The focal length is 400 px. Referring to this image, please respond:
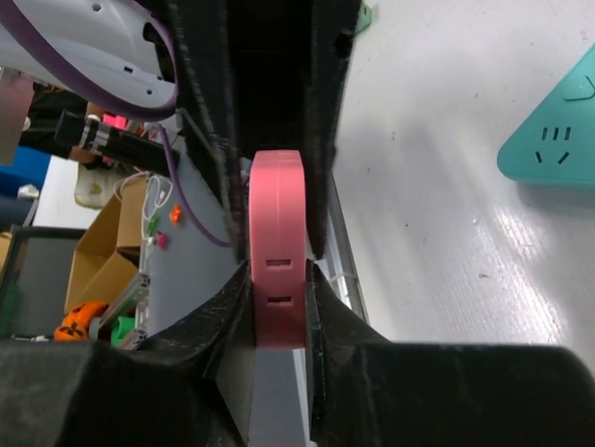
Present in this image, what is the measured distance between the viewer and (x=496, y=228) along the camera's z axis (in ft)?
0.92

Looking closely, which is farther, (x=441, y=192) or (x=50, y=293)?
(x=50, y=293)

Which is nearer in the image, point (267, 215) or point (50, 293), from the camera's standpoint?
point (267, 215)

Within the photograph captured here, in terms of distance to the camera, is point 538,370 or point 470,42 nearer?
point 538,370

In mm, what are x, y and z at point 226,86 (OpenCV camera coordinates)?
(-26, -51, 145)

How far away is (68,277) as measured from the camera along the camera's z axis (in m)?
1.41

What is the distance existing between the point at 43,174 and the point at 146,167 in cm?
198.4

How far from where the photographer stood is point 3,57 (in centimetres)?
34.4

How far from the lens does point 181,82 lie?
0.562ft

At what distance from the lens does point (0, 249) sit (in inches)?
78.61

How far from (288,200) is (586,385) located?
0.09 m

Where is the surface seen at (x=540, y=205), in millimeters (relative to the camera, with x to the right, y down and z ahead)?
(162, -12, 261)

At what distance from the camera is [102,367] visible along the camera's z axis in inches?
1.30

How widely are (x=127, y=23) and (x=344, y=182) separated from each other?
247 mm

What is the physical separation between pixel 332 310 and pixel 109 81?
0.37 m

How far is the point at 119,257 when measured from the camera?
100.1 centimetres

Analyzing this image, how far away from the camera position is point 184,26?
0.14 m

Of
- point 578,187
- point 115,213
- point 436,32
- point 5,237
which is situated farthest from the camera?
point 5,237

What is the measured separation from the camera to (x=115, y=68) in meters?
0.37

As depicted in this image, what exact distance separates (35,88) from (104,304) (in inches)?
22.32

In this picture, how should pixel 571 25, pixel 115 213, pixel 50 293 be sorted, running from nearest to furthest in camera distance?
pixel 571 25
pixel 115 213
pixel 50 293

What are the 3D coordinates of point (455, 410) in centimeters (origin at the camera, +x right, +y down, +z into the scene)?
(1.2, 1.4, 3.0)

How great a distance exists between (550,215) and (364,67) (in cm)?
27.6
